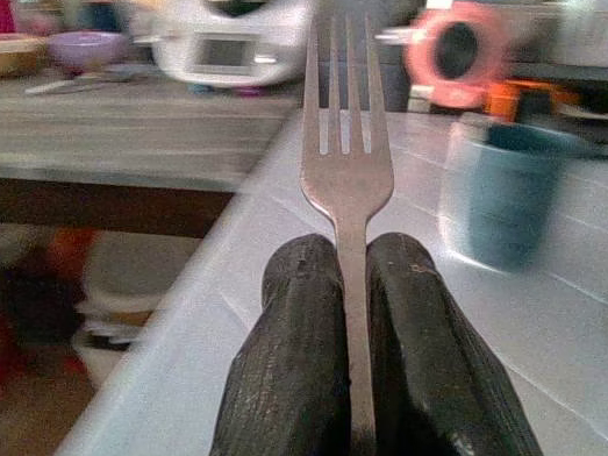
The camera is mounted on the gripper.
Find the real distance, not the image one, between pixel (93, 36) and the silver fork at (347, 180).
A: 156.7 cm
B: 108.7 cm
B: 108.7 cm
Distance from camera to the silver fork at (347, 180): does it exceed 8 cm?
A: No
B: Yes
B: Yes
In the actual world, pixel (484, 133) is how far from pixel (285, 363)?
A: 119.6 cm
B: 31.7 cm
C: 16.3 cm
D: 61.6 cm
B: 31.7 cm
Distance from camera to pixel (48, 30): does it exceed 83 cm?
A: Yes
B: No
A: Yes
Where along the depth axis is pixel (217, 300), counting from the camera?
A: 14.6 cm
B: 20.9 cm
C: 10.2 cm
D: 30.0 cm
D: 30.0 cm
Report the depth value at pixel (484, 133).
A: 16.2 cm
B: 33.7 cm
B: 33.7 cm
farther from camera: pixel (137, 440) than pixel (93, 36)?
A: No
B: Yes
A: No
